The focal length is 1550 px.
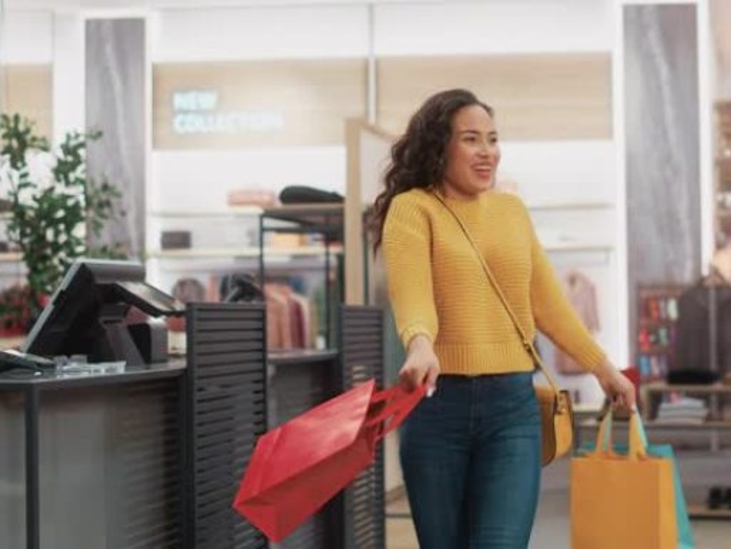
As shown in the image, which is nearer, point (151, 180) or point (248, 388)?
point (248, 388)

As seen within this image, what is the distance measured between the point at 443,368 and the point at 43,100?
863cm

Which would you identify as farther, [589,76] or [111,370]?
[589,76]

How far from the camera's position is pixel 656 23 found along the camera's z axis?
33.6ft

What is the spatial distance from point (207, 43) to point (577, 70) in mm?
2666

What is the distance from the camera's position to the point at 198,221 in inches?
439

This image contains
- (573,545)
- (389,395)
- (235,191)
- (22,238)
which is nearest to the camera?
(389,395)

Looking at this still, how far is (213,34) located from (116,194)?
6.16ft

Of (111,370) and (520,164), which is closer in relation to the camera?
(111,370)

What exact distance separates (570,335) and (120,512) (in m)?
1.16

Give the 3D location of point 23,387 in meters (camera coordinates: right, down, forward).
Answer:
(-0.67, 0.22, 3.05)

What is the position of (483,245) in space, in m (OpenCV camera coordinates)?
(0.24, -0.06, 3.16)

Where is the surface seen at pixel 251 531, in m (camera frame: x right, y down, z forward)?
(-0.32, 0.73, 4.40)

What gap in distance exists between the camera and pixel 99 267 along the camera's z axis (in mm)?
4097

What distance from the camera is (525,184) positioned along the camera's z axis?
421 inches

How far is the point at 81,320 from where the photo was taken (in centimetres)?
416

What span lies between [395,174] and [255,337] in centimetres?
124

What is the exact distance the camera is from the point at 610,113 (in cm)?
1052

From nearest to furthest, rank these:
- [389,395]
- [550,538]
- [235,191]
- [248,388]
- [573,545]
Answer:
[389,395] → [573,545] → [248,388] → [550,538] → [235,191]

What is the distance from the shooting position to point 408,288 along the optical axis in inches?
119

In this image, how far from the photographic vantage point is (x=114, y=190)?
9877 mm

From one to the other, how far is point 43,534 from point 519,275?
1126 mm

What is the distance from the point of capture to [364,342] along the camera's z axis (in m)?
5.89
